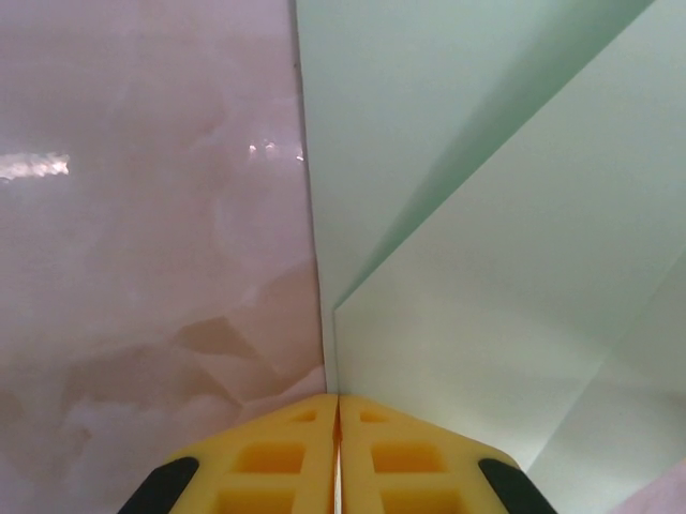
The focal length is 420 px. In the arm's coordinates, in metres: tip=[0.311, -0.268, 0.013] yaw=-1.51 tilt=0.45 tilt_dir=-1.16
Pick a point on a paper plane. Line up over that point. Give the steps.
Paper plane: pixel (482, 322)
Spot straight below the gripper: (339, 414)
Gap right in the picture ≈ 0.036 m
Gap up in the picture ≈ 0.016 m
Picture right, in the arm's axes = (cos(yaw), sin(yaw)) = (cos(-1.51), sin(-1.51)) = (0.061, -0.998)
Picture up, in the arm's axes = (-sin(yaw), cos(yaw)) = (0.998, 0.061)
Move = gap right × picture right + gap up × picture up = 0.036 × (0.061, -0.998) + 0.016 × (0.998, 0.061) = (0.018, -0.035) m
Target = tip + move = (0.311, -0.268) + (0.018, -0.035) = (0.329, -0.303) m
Length of the move = √(0.018² + (-0.035)²) = 0.039 m
Lined up to begin with (within 0.02 m)? 0.039 ≥ 0.02, so no
